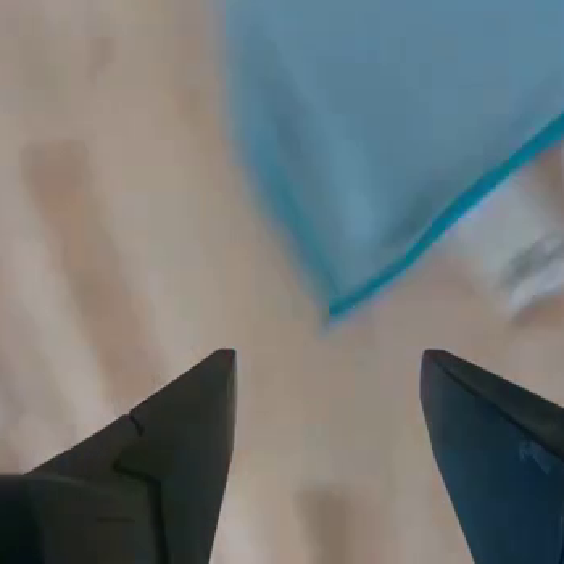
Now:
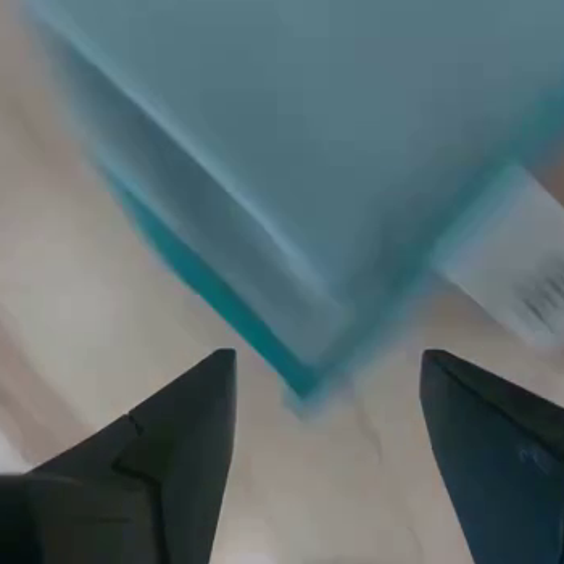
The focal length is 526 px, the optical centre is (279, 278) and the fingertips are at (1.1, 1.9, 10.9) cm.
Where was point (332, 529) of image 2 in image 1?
[334, 454]
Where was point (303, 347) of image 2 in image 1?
[343, 279]
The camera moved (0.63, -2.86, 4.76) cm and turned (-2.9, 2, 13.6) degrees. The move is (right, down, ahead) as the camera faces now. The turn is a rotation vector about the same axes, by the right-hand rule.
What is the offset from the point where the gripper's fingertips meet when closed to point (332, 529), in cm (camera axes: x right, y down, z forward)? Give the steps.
Match in image 1: (334, 454)
Lens distortion: small
Corrected for the turn = (334, 454) rotated by (2.9, -2, -13.6) degrees = (351, 409)
Parallax in y = 409 - 529 = -120 px
Pixels from centre = 409 - 278 = 131 px
Depth = (focal length · move down - pixels from centre · move ahead) / parallax = (526 · (-2.86) - 131 · 4.76) / (-120) = (-1504.36 - 623.56) / (-120) = -2127.92 / (-120) = 17.7 cm
Right of the camera = (x - centre x) · depth / focal length = (332 - 279) · 17.7 / 526 = 1.8 cm
Down from the camera = (y - centre y) · depth / focal length = (529 - 278) · 17.7 / 526 = 8.4 cm
From the fingertips = (right, down, depth) - fingertips = (1.8, 8.4, 17.7) - (1.1, 1.9, 10.9) = (0.7, 6.5, 6.8) cm
Would the fingertips close on that exact spot? no
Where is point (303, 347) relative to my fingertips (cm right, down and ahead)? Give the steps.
Match in image 1: (343, 279)
Lens distortion: small
Corrected for the turn = (343, 279) rotated by (2.9, -2, -13.6) degrees = (320, 240)
Parallax in y = 240 - 347 = -107 px
Pixels from centre = 240 - 278 = -38 px
Depth = (focal length · move down - pixels from centre · move ahead) / parallax = (526 · (-2.86) - (-38) · 4.76) / (-107) = (-1504.36 - (-180.88)) / (-107) = -1323.48 / (-107) = 12.4 cm
Right of the camera = (x - centre x) · depth / focal length = (303 - 279) · 12.4 / 526 = 0.6 cm
Down from the camera = (y - centre y) · depth / focal length = (347 - 278) · 12.4 / 526 = 1.6 cm
From the fingertips = (right, down, depth) - fingertips = (0.6, 1.6, 12.4) - (1.1, 1.9, 10.9) = (-0.5, -0.3, 1.5) cm
Would the fingertips close on that exact spot? maybe
